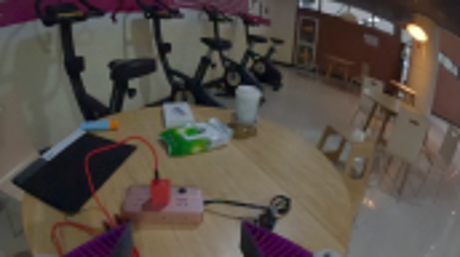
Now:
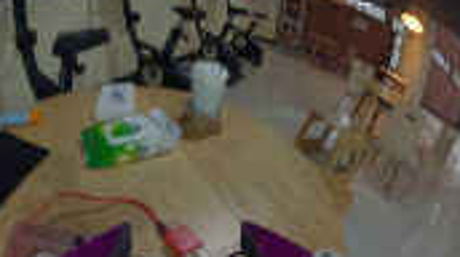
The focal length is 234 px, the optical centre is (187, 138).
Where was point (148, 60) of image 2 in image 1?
[180, 86]
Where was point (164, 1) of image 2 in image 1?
[189, 32]
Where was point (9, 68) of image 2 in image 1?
[52, 90]
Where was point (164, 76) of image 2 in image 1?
[196, 101]
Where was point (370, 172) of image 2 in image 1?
[383, 179]
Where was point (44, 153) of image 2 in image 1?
[132, 148]
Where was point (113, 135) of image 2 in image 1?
[187, 134]
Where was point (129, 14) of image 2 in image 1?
[161, 44]
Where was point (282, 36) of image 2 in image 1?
[298, 59]
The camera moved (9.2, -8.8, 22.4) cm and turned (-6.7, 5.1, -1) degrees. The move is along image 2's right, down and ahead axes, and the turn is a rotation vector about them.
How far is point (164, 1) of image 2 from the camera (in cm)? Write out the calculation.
In image 1: (189, 32)
Lens distortion: too large to triangulate
Depth by eye ≈ 271.0 cm
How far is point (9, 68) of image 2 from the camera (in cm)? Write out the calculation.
In image 1: (52, 90)
Lens distortion: too large to triangulate
Depth by eye ≈ 140.0 cm
